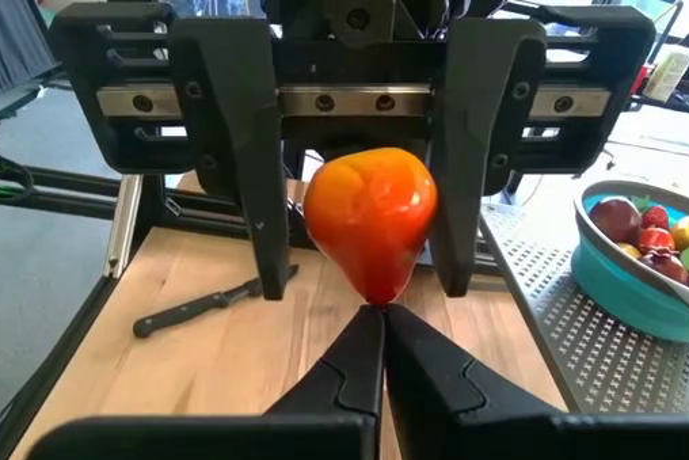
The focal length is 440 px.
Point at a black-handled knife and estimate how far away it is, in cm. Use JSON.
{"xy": [209, 301], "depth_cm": 51.7}
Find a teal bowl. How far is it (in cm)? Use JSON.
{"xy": [609, 277], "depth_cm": 39.1}
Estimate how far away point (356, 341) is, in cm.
8.1
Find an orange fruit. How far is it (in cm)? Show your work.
Position in the image: (370, 216)
Opposite edges: (342, 270), (396, 148)
Span in the image = √((396 − 342)² + (270 − 148)²) = 133 px
Physical span ≈ 3.1 cm
Depth = focal length × physical span / span in the image = 440 × 3.1 / 133 = 10.3 cm
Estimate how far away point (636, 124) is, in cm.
357.3
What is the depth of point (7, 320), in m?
1.425
